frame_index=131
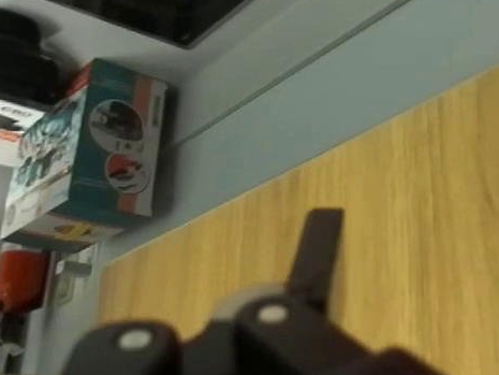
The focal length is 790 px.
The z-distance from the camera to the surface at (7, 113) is 1.42 metres.
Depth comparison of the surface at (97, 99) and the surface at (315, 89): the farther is the surface at (97, 99).
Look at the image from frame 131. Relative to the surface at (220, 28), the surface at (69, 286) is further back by 0.44 metres.
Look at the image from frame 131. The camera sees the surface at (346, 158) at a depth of 0.31 metres.
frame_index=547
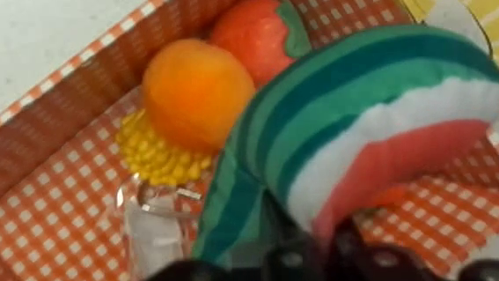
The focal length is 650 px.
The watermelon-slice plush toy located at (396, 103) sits 0.14 metres from the camera.
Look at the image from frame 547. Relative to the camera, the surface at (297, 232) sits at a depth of 0.14 metres.
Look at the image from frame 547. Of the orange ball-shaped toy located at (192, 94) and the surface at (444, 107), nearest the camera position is the surface at (444, 107).
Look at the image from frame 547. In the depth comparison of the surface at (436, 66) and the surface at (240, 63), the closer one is the surface at (436, 66).
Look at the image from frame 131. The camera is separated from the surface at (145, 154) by 1.32 metres.
